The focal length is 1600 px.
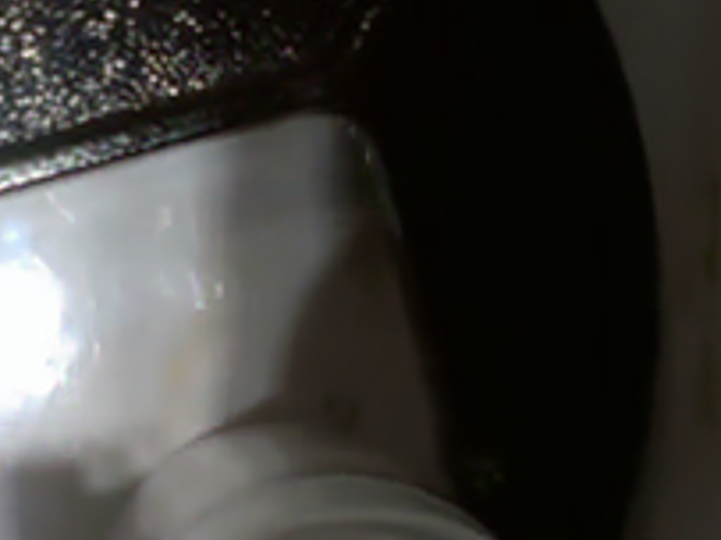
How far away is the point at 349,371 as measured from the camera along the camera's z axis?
0.282 meters

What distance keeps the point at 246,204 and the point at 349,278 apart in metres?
0.022

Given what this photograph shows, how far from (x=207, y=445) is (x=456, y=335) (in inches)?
1.79

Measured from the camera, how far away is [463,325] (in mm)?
275

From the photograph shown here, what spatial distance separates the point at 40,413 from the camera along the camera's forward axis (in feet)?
0.898

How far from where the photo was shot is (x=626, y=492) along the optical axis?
10.82 inches

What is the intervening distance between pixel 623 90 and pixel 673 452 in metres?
0.064

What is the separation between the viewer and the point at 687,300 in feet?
0.952

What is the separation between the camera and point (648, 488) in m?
0.290

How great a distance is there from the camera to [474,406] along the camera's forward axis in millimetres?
276

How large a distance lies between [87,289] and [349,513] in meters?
0.089

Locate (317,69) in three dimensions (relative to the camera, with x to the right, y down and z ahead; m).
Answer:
(-0.007, -0.033, 0.266)

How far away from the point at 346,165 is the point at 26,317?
6.1 centimetres

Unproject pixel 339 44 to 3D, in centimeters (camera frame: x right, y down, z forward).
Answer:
(-0.4, -3.7, 26.6)

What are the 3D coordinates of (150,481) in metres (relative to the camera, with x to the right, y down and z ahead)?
(-0.035, 0.036, 0.273)

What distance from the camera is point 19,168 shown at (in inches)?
10.25

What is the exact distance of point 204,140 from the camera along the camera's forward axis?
0.274 meters

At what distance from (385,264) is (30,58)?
0.071 m
